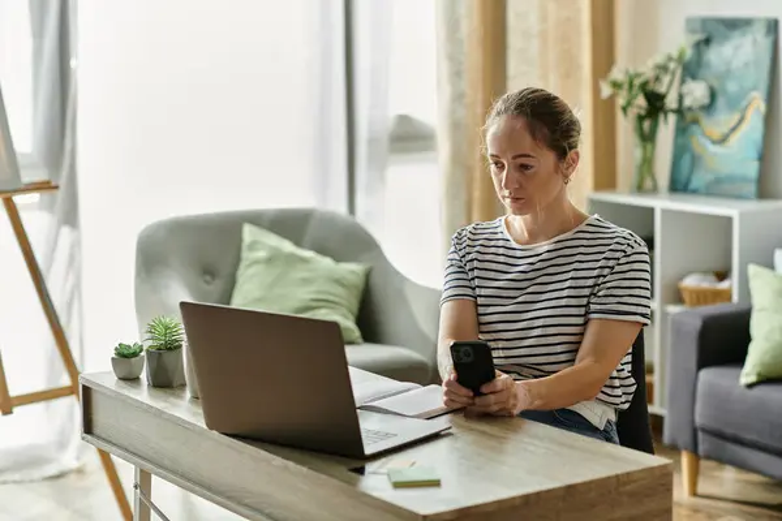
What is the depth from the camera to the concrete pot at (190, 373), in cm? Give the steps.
Opposite edges: (187, 342), (194, 398)
Physical size across the line of sight ≈ 10.0 cm
Apparent size = √((194 − 187)² + (398 − 342)²) = 56 px
Focal length ≈ 1320 px
Distance from the camera = focal length × physical size / apparent size = 1320 × 10.0 / 56 = 235.7 cm
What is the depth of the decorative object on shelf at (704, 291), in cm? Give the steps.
Opposite edges: (678, 290), (731, 285)
Physical size across the line of sight ≈ 17.2 cm
Apparent size = √((731 − 678)² + (290 − 285)²) = 53 px
Distance from the camera = focal length × physical size / apparent size = 1320 × 17.2 / 53 = 428.4 cm
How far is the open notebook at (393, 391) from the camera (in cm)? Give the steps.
Opposite edges: (352, 390), (450, 410)
Physical size across the line of sight ≈ 17.1 cm
Apparent size = √((450 − 352)² + (410 − 390)²) = 100 px
Distance from the camera = focal length × physical size / apparent size = 1320 × 17.1 / 100 = 225.7 cm
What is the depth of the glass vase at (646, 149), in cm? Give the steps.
Opposite edges: (647, 116), (645, 192)
Physical size across the line of sight ≈ 26.4 cm
Apparent size = √((647 − 645)² + (192 − 116)²) = 76 px
Distance from the camera = focal length × physical size / apparent size = 1320 × 26.4 / 76 = 458.5 cm
